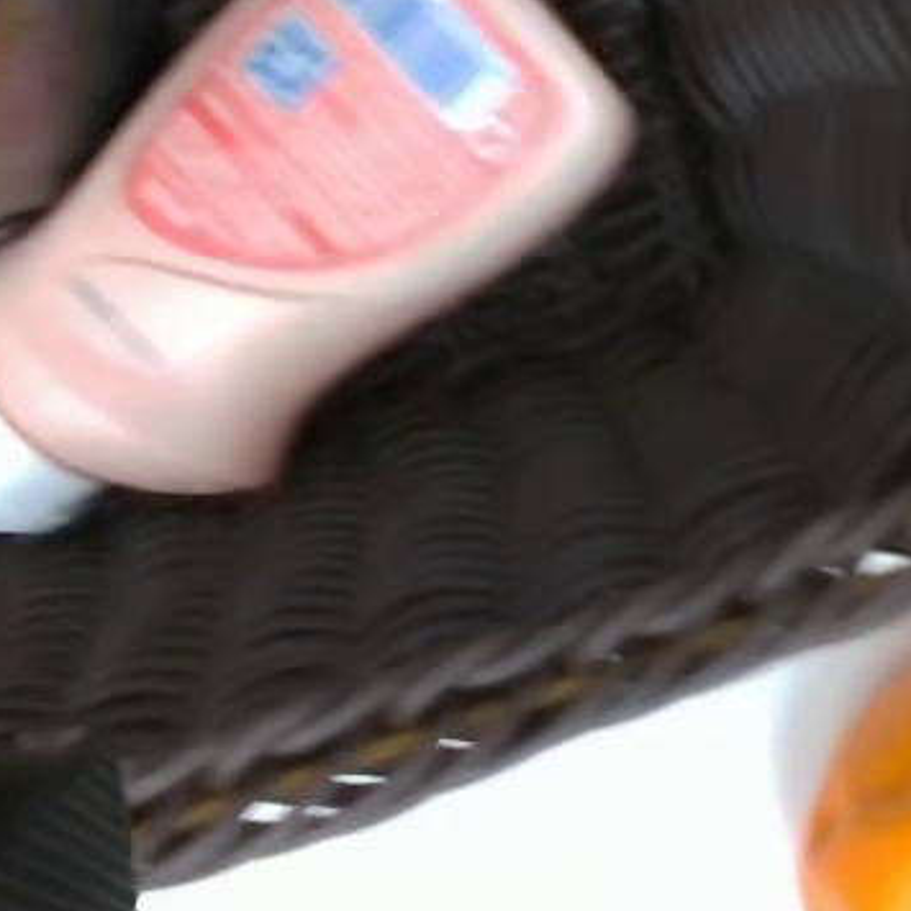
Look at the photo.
- how far left-right is the pink plastic bottle at pixel (x=270, y=201) relative to the hand
I need it in cm.
- Left 4.9 cm.
- How far does the TCP still need to travel forward to reach the level of the pink plastic bottle at pixel (x=270, y=201) (cm)?
- 9.7 cm.
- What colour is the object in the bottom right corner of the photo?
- Orange
- What is the up/down distance the TCP must travel in the tool frame to align with the pink plastic bottle at pixel (x=270, y=201) (cm)?
- Up 1.8 cm.
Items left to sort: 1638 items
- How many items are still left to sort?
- 1638 items
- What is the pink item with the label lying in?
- A dark woven basket
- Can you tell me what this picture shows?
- A pink plastic bottle with a white cap lies in a dark woven basket, with a white surface and part of an orange object at the lower right.
